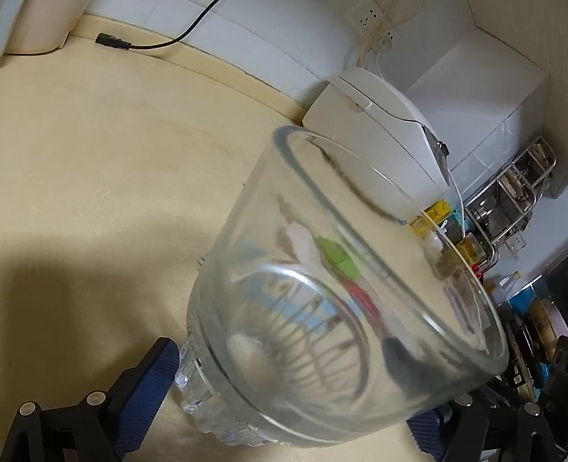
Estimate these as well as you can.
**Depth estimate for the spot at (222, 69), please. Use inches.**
about 18.3 in

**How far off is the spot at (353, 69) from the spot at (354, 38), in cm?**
about 11.4 cm

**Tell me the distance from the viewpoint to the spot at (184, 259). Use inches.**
about 6.2 in

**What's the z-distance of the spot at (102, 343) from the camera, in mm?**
about 93 mm

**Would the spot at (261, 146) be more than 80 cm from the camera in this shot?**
no

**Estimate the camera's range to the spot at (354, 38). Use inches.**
about 19.9 in

